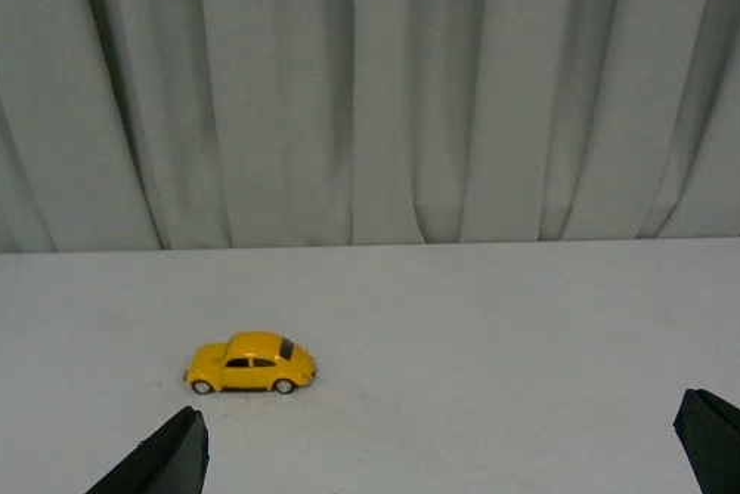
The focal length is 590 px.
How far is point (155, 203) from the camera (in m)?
0.637
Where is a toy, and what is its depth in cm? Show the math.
Position in the image: (259, 360)
Endpoints: (192, 363), (313, 363)
Size in pixels = 313 - 192 = 121 px
True size ≈ 9.7 cm
Distance from the camera = focal length × true size / size in pixels = 590 × 9.7 / 121 = 47.3 cm
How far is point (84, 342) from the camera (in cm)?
54.4
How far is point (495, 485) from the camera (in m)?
0.408
